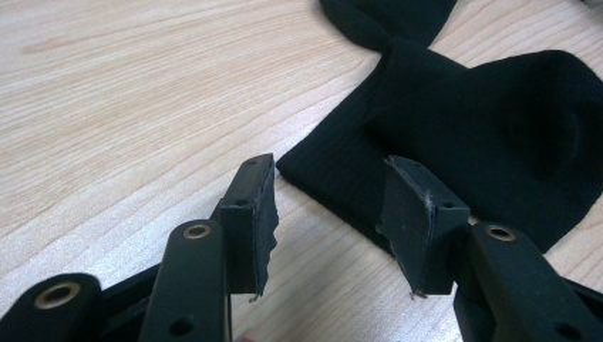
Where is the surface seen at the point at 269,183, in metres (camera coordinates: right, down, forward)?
(-0.010, 0.003, 0.091)

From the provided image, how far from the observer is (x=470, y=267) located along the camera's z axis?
67 millimetres

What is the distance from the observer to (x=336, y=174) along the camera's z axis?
0.434ft

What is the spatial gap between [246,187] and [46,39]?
162mm

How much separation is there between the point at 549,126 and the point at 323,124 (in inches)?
4.21

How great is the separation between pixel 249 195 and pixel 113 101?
0.362 feet

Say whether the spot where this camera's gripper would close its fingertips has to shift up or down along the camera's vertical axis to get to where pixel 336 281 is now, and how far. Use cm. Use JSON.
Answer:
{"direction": "down", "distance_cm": 3.3}

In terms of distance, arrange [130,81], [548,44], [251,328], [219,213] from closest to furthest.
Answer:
1. [219,213]
2. [251,328]
3. [130,81]
4. [548,44]

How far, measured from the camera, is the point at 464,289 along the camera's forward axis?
0.226 feet

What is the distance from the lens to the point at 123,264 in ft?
0.361

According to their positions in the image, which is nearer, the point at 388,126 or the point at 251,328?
the point at 251,328

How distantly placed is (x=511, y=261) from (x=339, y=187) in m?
0.075

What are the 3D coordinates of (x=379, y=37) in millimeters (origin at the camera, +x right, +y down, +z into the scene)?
(45, -77, 178)

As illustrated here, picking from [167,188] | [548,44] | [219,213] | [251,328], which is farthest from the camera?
[548,44]

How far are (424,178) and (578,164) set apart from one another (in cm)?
11.0

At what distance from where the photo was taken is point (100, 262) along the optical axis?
0.359 ft

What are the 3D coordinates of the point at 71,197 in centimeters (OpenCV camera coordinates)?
(-9.0, 1.0, 12.0)

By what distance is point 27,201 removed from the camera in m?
0.118

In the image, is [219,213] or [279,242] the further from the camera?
[279,242]

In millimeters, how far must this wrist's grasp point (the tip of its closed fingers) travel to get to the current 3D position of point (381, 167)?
37

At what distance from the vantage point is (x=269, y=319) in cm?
10.6

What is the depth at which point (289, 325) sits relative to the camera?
0.105 meters

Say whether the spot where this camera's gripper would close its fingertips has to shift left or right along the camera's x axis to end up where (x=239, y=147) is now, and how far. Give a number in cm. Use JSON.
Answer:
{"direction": "left", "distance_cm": 3.8}

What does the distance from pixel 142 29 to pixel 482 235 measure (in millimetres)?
191

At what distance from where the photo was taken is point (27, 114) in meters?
0.137

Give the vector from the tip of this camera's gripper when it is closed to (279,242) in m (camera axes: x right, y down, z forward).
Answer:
(-0.018, 0.020, 0.006)
